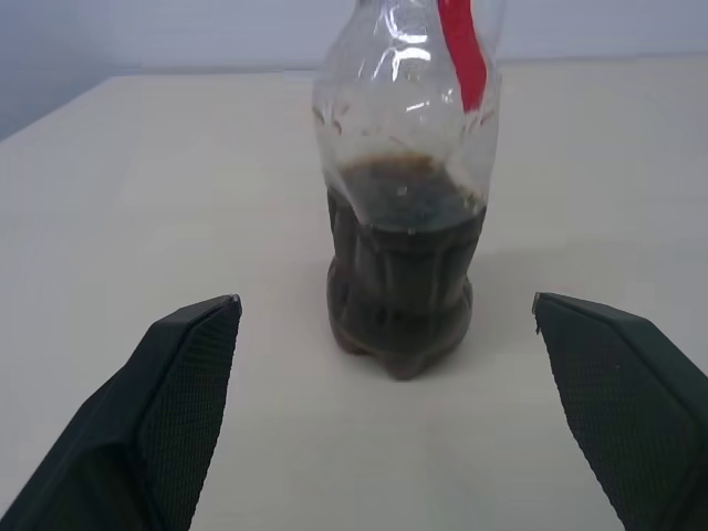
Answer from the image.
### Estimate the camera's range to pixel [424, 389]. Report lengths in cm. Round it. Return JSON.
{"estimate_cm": 17}

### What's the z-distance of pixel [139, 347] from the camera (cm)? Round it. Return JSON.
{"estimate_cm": 7}

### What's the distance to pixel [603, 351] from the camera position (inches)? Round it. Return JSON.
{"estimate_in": 3}

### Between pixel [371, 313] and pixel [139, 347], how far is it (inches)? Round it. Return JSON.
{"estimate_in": 4}

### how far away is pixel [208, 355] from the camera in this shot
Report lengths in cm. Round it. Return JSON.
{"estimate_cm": 8}

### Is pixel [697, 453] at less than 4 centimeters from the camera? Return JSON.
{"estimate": false}

